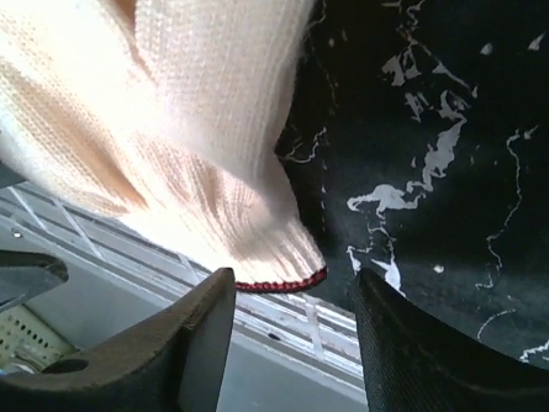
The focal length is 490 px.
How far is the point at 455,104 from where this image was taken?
97mm

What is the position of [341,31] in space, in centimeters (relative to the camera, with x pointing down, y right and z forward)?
(-3.6, 1.4, 9.9)

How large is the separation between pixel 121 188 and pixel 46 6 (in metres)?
0.050

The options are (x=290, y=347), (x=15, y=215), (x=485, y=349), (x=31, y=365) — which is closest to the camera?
(x=485, y=349)

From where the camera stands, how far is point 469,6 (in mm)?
81

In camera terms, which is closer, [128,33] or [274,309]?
[128,33]

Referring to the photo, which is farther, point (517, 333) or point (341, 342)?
point (341, 342)

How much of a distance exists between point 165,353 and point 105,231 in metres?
0.213

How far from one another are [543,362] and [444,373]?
10.7 cm

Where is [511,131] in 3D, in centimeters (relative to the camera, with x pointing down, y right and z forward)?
(-1.5, 4.8, 9.5)

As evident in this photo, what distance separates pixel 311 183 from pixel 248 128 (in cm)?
4.6

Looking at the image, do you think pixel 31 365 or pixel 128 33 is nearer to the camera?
pixel 128 33

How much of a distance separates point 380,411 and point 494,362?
0.027 m

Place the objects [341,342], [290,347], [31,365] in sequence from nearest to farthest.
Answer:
[341,342], [290,347], [31,365]

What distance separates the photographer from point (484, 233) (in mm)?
120

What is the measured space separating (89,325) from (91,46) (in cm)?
50.6

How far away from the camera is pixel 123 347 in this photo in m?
0.084

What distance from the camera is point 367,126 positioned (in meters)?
0.115

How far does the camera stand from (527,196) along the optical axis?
104 millimetres

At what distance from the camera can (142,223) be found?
0.152 metres

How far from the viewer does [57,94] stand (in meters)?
0.120

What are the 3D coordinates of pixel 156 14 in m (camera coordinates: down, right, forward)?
(-0.034, -0.021, 0.087)

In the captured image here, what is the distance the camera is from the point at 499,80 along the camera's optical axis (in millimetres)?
88
